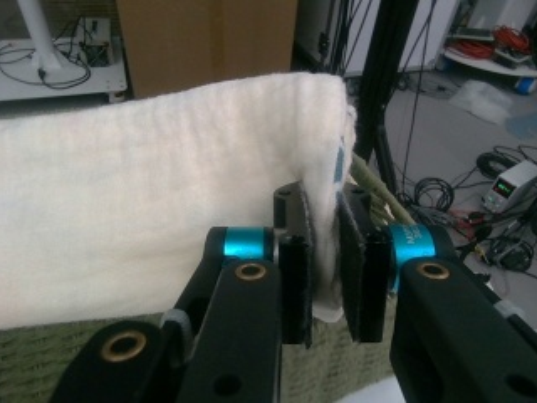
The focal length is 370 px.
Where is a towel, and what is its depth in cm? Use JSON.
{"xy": [78, 197], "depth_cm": 13.6}
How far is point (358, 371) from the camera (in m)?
0.251
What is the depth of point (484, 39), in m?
2.294
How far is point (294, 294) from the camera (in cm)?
7.8
